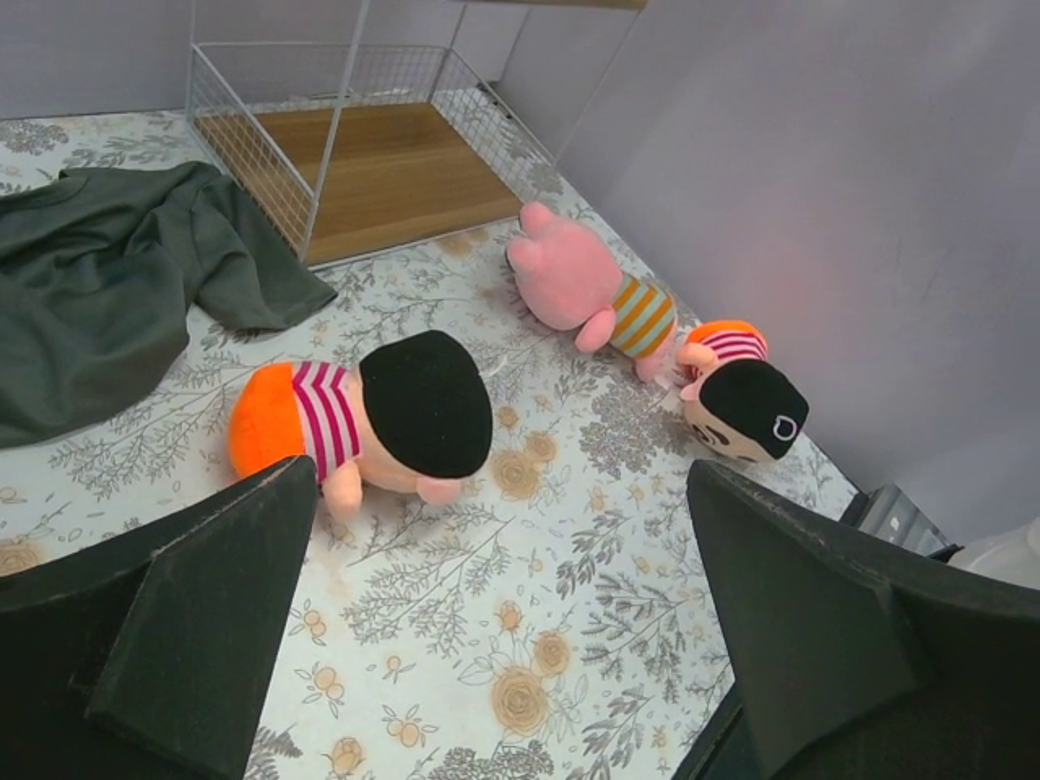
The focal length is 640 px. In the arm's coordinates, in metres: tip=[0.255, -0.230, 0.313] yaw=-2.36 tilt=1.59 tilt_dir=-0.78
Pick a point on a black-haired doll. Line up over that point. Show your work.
Black-haired doll: at (407, 407)
Where the gripper would land: (277, 739)
Offset right in the picture ~ 0.023 m
Offset up in the picture ~ 0.177 m
Picture right, in the arm's axes = (cos(yaw), sin(yaw)) = (cos(-2.36), sin(-2.36)) = (-0.710, -0.704)
Picture up, in the arm's axes = (-sin(yaw), cos(yaw)) = (0.704, -0.710)
Move = offset right * picture right + offset up * picture up = 0.023 * (-0.710, -0.704) + 0.177 * (0.704, -0.710) = (0.108, -0.142) m
Target = tip + move = (0.255, -0.230) + (0.108, -0.142) = (0.363, -0.372) m
Length of the move = sqrt(0.108**2 + (-0.142)**2) = 0.178 m
Lined up before the move (within 0.02 m)? 0.178 >= 0.02, so no
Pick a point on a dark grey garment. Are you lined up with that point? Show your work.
Dark grey garment: at (114, 293)
Where the gripper would land: (277, 739)
Offset right in the picture ~ -0.176 m
Offset up in the picture ~ 0.249 m
Picture right, in the arm's axes = (cos(yaw), sin(yaw)) = (cos(-2.36), sin(-2.36)) = (-0.710, -0.704)
Picture up, in the arm's axes = (-sin(yaw), cos(yaw)) = (0.704, -0.710)
Move = offset right * picture right + offset up * picture up = -0.176 * (-0.710, -0.704) + 0.249 * (0.704, -0.710) = (0.300, -0.053) m
Target = tip + move = (0.255, -0.230) + (0.300, -0.053) = (0.555, -0.283) m
Length of the move = sqrt(0.300**2 + (-0.053)**2) = 0.305 m
Lined up (within 0.02 m)? 0.305 >= 0.02, so no
